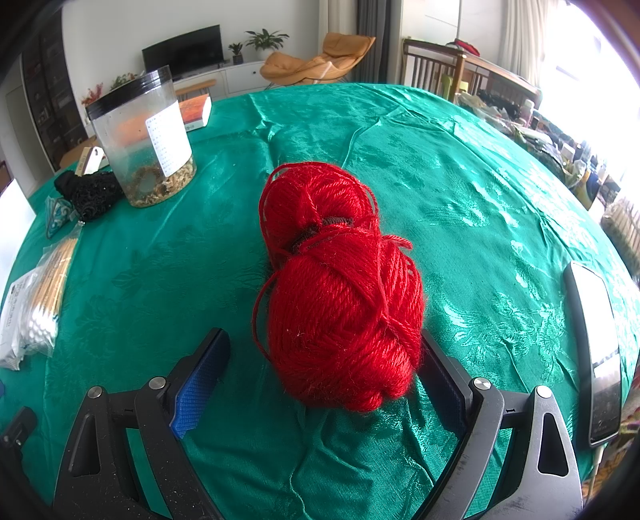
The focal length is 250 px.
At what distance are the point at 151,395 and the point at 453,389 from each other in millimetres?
101

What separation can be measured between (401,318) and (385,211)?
0.355 feet

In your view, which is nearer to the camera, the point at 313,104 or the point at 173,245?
the point at 173,245

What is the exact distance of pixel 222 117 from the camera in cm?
30.7

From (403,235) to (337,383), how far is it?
4.39 inches

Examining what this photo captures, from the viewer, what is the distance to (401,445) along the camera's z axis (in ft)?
0.259

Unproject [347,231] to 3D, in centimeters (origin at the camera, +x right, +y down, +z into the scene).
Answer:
(1.0, -1.1, 8.4)

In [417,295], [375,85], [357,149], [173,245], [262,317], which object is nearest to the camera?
[417,295]

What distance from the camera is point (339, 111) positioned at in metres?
0.301

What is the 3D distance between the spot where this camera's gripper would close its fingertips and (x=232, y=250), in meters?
0.072

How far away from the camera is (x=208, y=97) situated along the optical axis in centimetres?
33.0

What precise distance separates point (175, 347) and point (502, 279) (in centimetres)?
19.9

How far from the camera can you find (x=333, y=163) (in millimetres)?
205

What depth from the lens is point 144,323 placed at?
0.114 m

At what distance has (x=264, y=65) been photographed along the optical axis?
145.7cm

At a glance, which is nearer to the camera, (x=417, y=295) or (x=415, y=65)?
(x=417, y=295)

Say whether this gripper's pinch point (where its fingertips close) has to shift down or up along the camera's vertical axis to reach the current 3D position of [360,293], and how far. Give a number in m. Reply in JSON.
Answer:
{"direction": "up", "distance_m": 0.028}

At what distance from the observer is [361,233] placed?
8.3 cm

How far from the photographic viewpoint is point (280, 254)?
4.03 inches

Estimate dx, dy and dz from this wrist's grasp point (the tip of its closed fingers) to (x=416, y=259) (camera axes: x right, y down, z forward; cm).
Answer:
(5.8, -4.0, 1.1)

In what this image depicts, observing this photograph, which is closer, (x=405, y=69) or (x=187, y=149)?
(x=187, y=149)

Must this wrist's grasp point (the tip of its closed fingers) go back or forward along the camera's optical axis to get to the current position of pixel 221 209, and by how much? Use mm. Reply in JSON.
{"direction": "forward", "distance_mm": 41}

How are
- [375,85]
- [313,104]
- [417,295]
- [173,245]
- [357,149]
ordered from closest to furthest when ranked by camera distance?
[417,295], [173,245], [357,149], [313,104], [375,85]

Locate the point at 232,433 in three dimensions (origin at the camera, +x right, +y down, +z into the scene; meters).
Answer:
(-0.036, 0.072, 0.083)

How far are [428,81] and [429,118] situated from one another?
6.130 ft

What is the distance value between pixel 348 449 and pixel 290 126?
1.011 feet

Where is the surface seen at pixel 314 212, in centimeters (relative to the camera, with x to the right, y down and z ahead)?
(-0.1, -2.0, 9.3)
